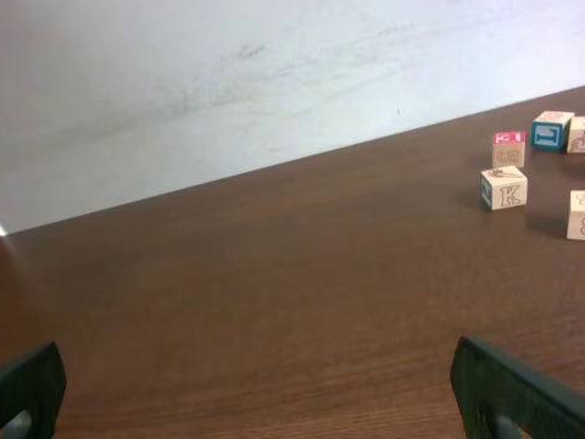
Query: Say which is nearer to the lens: pixel x=116, y=411 or pixel x=271, y=131.
Result: It looks like pixel x=116, y=411 is nearer.
Query: If I'm looking through this camera, how far away is the white wall @ x=235, y=98?
Result: It's 569 mm away.
Query: How far away does pixel x=73, y=164 sit from the point where this was shot?
Result: 609 mm.
Query: So how far away from us is pixel x=561, y=211 in this picture?
Result: Its depth is about 376 mm.
